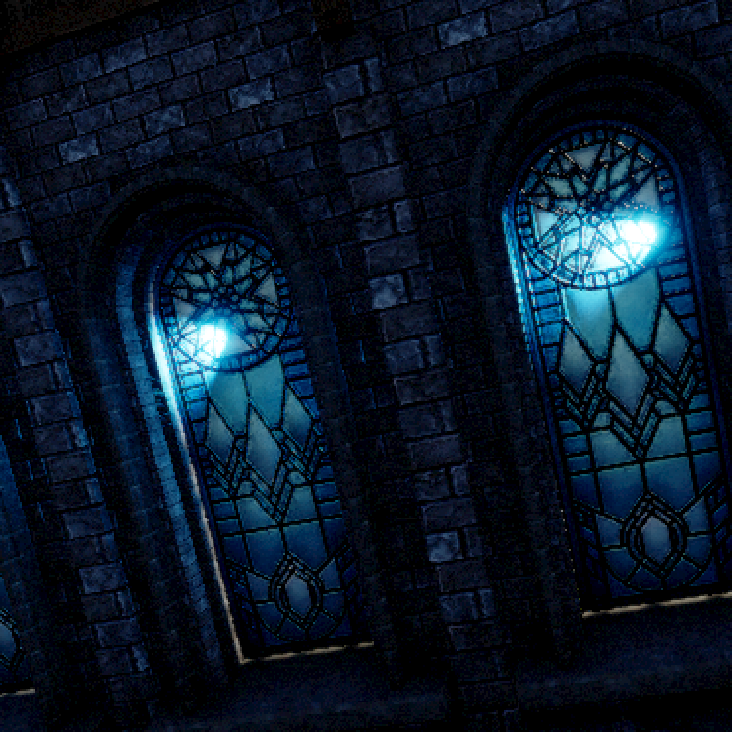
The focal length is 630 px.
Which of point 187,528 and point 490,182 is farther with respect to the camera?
point 187,528

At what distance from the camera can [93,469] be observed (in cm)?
525

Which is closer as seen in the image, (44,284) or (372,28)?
(372,28)

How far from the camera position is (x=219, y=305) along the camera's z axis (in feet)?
17.7

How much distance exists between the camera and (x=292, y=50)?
474 cm

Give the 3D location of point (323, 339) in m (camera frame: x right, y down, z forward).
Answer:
(-0.29, -0.17, 4.56)

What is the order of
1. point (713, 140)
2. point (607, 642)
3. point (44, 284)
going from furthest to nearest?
point (44, 284)
point (607, 642)
point (713, 140)

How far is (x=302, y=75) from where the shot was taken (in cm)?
474

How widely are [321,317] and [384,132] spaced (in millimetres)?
1361

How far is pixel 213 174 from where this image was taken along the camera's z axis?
4.63 metres

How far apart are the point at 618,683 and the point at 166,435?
4.03 metres

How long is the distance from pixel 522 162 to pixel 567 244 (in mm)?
705

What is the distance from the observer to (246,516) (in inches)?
214

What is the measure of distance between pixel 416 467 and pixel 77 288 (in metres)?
2.85

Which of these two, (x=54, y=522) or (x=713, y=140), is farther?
(x=54, y=522)

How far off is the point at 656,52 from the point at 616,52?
0.77 feet

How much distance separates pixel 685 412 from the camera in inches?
182

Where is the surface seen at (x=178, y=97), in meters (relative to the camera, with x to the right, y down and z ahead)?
(-1.37, -1.96, 4.95)

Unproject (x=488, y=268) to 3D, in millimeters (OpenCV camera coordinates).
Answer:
(838, -640, 4246)

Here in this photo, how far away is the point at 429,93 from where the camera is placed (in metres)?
4.54

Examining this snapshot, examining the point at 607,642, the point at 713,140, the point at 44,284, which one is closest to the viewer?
the point at 713,140

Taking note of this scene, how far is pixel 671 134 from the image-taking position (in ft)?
14.7

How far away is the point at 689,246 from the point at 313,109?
2.92 meters
